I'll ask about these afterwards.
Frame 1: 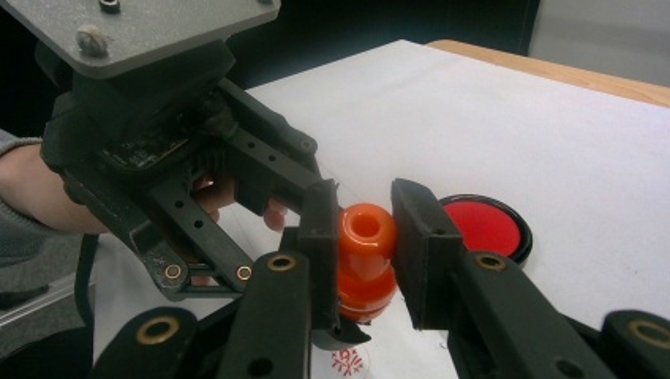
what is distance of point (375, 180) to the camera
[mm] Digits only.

296

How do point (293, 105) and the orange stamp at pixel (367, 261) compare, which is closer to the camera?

orange stamp at pixel (367, 261)

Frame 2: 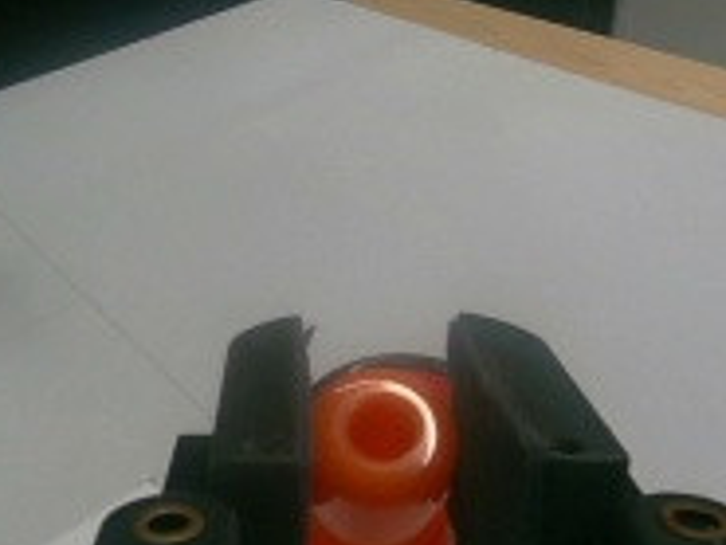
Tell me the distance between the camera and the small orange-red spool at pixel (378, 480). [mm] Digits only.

91

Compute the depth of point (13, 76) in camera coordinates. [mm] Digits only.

637

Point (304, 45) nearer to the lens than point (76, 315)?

No

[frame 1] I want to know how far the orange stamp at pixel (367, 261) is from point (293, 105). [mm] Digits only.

377

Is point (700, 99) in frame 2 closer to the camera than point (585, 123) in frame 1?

No

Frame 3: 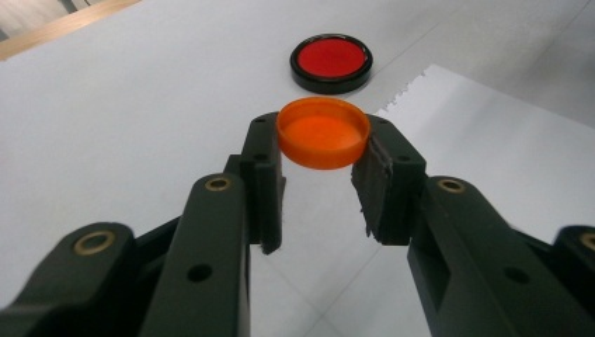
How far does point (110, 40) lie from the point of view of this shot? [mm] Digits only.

318

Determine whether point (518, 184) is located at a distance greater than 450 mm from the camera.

No

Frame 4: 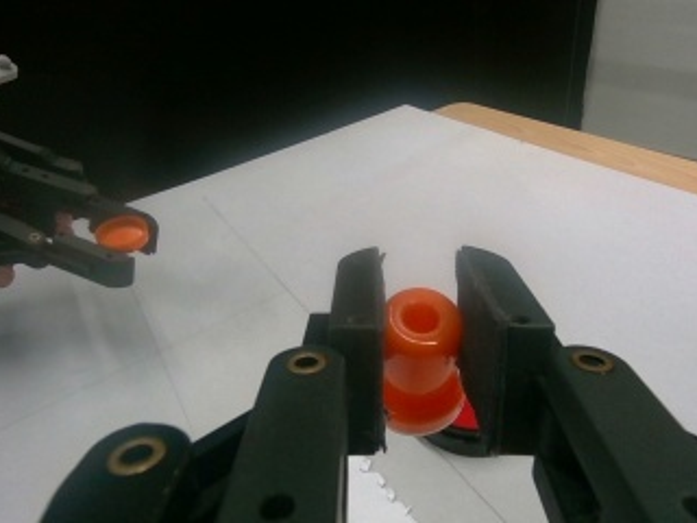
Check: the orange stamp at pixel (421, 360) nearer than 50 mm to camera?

No

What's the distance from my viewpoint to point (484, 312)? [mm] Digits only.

79

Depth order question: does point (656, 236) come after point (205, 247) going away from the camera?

No

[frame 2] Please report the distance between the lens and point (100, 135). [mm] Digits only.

468

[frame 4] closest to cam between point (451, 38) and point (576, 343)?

point (576, 343)

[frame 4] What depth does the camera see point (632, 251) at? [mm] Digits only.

311

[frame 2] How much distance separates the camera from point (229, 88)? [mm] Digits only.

508

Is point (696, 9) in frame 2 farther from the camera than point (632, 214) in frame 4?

Yes

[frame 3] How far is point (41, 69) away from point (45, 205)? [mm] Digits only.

174

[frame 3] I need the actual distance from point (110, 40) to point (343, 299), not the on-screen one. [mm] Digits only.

341

